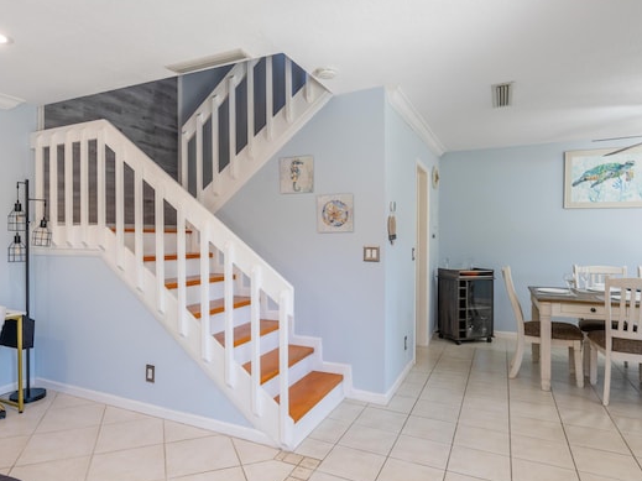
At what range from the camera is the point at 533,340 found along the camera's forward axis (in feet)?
12.4

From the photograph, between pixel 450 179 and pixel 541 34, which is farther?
pixel 450 179

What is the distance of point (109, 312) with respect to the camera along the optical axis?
2.97 m

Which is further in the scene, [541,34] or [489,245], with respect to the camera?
[489,245]

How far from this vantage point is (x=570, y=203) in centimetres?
506

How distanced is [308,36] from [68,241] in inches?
93.3

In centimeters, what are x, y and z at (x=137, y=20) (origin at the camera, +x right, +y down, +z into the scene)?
(-92, -110, 204)

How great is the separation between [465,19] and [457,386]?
2768mm

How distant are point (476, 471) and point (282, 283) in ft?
4.80

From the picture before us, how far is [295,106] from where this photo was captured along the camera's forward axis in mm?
3377

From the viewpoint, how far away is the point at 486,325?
16.7 ft

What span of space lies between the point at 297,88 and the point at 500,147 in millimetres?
3002

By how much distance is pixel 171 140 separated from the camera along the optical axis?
4.86 meters

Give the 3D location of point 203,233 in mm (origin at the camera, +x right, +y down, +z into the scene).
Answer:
(-760, -47, 2625)

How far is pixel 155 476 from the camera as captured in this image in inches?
82.8

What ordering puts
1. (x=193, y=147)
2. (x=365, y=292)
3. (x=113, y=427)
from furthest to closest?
(x=193, y=147) → (x=365, y=292) → (x=113, y=427)

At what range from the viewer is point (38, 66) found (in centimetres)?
254

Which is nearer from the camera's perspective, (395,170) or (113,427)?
(113,427)

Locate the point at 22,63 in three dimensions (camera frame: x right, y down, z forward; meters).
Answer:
(-1.87, -1.11, 2.50)

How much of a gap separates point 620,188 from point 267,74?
4.10m

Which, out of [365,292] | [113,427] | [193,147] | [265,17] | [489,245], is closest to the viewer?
[265,17]

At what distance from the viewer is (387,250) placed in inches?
125

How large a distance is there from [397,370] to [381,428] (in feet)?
2.79
